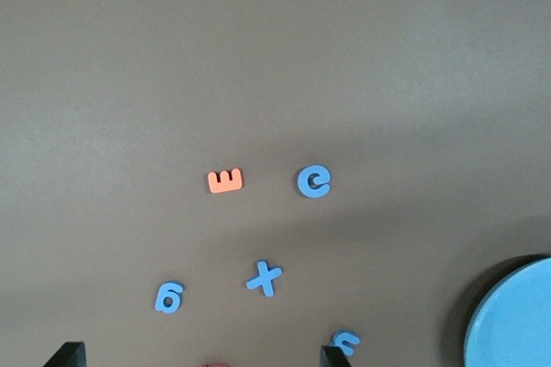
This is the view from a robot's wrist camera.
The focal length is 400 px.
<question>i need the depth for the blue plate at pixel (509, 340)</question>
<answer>42.7 cm</answer>
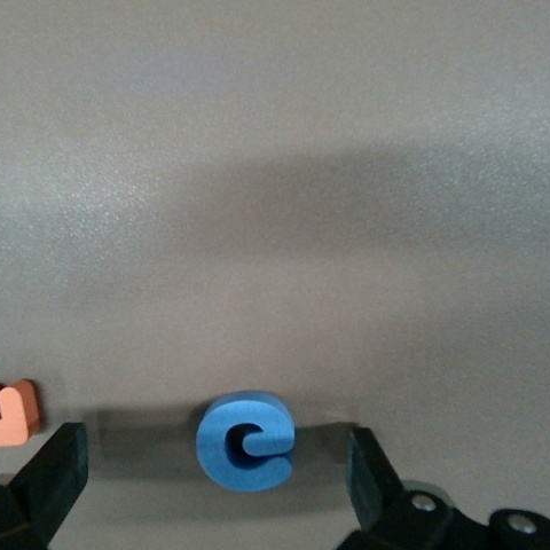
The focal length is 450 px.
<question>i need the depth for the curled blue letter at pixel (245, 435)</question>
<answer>14.1 cm</answer>
